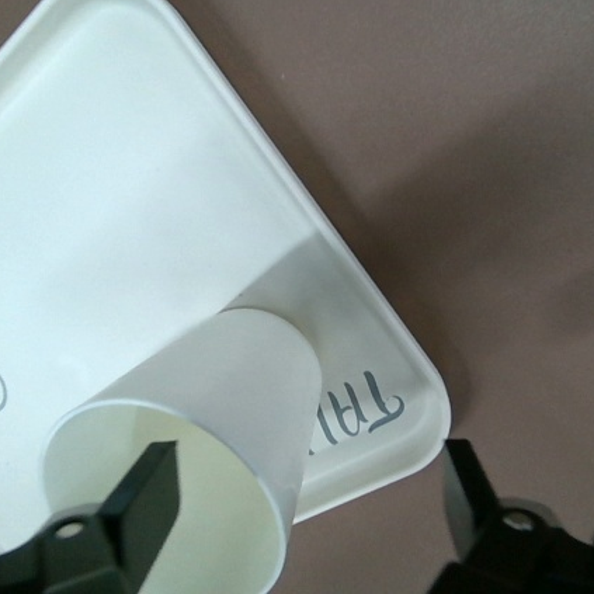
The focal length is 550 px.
Input: Imagine wiping the image blank with a sideways stroke beginning at the left border. Does the tray @ [97, 200] vanish ahead of the centre point?
Output: yes
Input: Which way should the tray @ [97, 200] slide to reach the farther side edge of the photo, left or right?
Output: right
